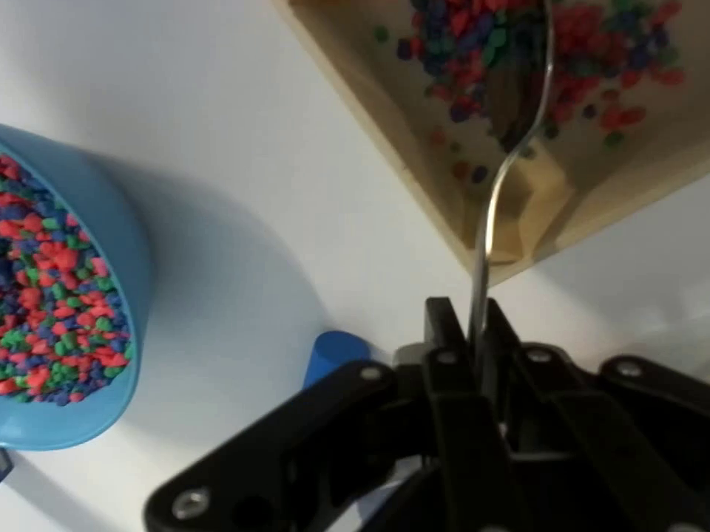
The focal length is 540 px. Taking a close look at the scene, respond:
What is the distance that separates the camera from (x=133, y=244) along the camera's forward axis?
25.2 cm

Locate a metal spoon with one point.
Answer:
[494,193]

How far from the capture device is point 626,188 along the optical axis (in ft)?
0.752

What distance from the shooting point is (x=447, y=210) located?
24.0 centimetres

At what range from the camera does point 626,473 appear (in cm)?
8.1

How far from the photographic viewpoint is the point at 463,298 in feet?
0.879

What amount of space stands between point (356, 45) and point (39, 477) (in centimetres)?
38.8

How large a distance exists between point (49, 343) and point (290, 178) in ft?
0.483

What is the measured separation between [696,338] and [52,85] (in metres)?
0.329

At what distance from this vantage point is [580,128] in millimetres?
222

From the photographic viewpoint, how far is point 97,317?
26.5 centimetres

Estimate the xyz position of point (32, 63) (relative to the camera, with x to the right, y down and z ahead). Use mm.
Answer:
(-151, -95, 258)

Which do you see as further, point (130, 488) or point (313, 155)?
point (130, 488)

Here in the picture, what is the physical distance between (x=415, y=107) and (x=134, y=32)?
0.420 feet

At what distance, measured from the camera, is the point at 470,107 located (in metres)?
0.227

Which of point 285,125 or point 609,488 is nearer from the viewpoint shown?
point 609,488

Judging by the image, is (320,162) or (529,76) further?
(320,162)

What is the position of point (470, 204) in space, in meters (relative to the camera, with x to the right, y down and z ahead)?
(0.052, -0.028, 0.243)
